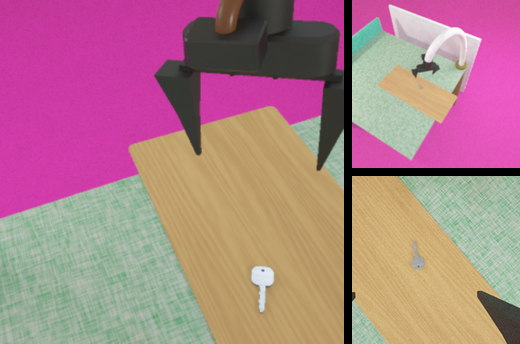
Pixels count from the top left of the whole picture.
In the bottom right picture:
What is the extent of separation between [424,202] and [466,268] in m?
0.149

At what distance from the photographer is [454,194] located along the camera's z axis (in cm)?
27.5

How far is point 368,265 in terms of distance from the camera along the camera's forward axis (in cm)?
28.3

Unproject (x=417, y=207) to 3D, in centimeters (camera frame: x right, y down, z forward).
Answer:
(-3.5, -10.1, 27.6)

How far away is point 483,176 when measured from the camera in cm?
27.2

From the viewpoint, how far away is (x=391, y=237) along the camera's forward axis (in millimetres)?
280

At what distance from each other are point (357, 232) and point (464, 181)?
0.754 feet

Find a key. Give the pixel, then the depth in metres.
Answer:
(417, 259), 0.275 metres

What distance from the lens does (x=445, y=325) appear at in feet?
0.917

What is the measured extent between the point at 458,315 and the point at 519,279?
0.129 meters

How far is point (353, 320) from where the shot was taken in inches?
11.44

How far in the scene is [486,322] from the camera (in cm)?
27.6

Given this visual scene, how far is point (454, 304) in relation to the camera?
0.278m

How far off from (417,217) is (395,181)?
3.25 inches

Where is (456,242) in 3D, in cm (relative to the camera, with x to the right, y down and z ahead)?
(3.9, -3.3, 27.7)
